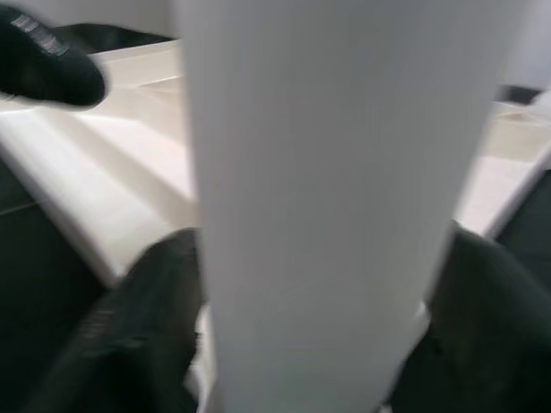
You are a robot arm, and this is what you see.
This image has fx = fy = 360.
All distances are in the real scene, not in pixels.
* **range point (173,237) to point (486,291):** 62 mm
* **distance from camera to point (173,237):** 77 mm
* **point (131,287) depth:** 65 mm
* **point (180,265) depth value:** 69 mm
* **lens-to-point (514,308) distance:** 63 mm
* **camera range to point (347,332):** 66 mm
